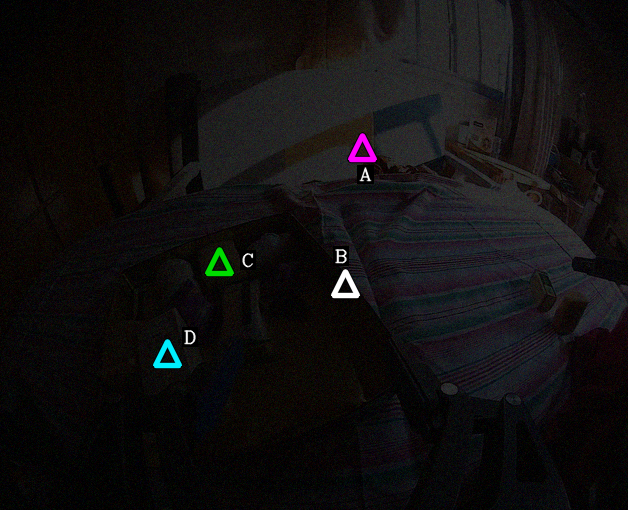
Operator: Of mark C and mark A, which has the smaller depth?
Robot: mark C
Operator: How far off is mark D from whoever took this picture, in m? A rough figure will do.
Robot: 0.18 meters
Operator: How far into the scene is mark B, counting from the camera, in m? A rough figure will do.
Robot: 0.24 meters
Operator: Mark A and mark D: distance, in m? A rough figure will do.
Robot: 1.01 meters
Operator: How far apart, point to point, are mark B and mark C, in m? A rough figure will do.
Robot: 0.16 meters
